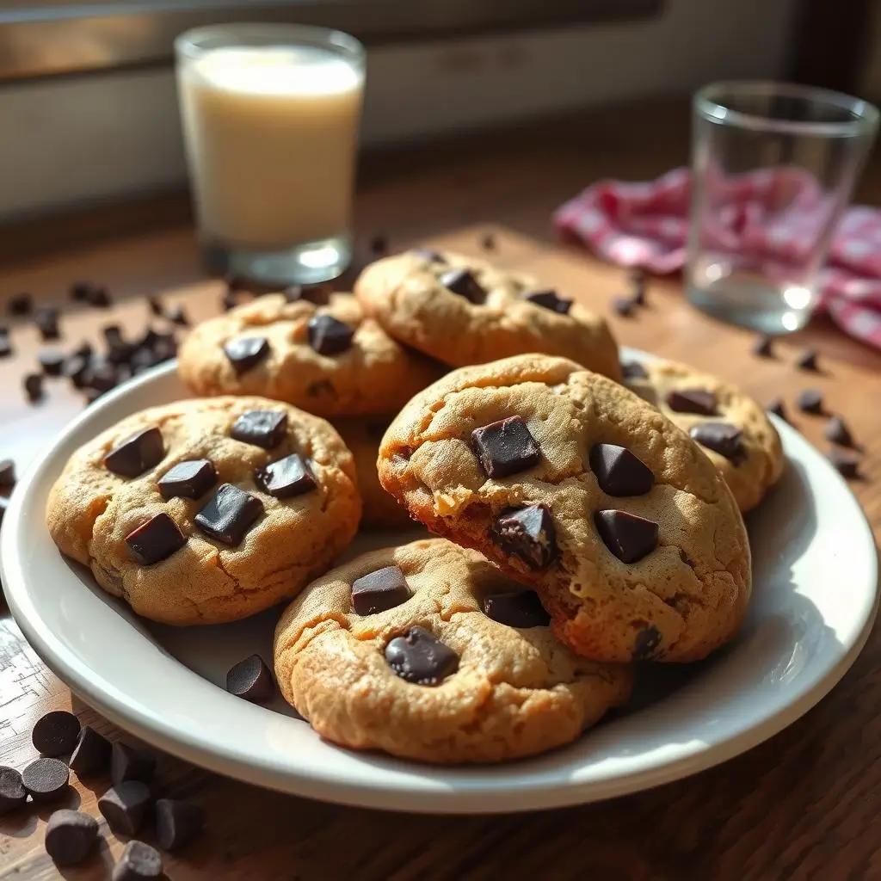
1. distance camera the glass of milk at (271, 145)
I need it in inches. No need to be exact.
21 in
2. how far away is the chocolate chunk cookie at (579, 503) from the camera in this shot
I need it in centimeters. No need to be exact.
35 cm
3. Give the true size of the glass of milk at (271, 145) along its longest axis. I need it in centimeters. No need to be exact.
9 cm
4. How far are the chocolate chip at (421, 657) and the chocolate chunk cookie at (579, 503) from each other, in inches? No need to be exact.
2 in
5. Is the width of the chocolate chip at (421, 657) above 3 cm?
no
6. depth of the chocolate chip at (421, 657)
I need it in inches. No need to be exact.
13 in
